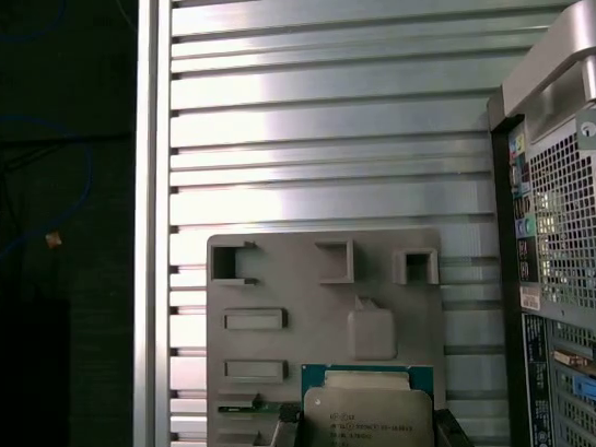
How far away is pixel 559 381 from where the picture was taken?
0.968ft

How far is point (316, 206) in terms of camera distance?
0.411 meters

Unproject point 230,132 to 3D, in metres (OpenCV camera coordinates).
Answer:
(-0.066, -0.089, 0.426)

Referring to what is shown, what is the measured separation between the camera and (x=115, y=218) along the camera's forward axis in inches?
55.20

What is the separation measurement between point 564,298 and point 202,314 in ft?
0.993

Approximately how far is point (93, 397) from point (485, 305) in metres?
1.363

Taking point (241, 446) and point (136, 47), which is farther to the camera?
point (136, 47)

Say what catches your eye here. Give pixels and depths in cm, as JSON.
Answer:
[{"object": "cpu", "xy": [369, 428], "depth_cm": 14.3}]

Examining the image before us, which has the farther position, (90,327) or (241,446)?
(90,327)

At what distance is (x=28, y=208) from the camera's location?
1432 millimetres

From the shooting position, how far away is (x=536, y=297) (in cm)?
32.6

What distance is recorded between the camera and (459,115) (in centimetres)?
40.4

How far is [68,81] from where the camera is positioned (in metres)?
1.452

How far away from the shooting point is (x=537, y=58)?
290 mm

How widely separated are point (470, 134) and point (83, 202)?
1.332 meters

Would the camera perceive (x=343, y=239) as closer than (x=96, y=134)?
Yes

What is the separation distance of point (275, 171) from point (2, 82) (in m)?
1.513

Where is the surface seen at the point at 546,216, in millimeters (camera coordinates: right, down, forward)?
(179, -5, 309)
